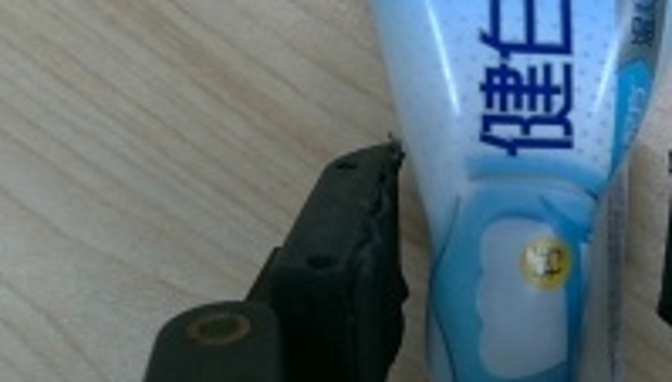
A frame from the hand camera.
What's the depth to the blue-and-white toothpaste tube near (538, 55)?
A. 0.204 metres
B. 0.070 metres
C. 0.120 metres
B
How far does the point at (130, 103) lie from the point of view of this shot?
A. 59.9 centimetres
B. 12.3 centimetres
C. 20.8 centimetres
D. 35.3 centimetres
B
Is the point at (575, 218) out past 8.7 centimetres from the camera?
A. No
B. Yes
A
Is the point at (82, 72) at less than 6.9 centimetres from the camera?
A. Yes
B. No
B
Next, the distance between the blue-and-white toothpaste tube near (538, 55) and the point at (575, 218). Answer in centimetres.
1.6 centimetres.
